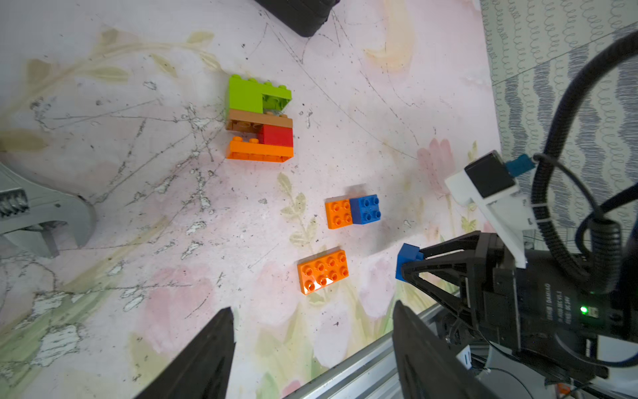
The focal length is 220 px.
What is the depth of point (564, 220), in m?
0.524
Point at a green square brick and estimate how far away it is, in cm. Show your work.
Position in the image: (243, 95)
Endpoints: (228, 91), (290, 100)
Span in the image = √((290 - 228)² + (100 - 91)²) = 63 px
Actual span ≈ 6.4 cm
Distance = focal length · actual span / span in the image = 220 · 6.4 / 63 = 22.3 cm
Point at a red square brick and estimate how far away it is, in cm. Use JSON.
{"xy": [275, 135], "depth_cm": 22.7}
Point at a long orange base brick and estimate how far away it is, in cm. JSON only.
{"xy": [259, 151], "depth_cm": 21.8}
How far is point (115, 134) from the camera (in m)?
0.191
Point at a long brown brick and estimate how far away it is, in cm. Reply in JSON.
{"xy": [259, 119], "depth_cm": 22.0}
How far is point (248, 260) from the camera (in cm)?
23.6
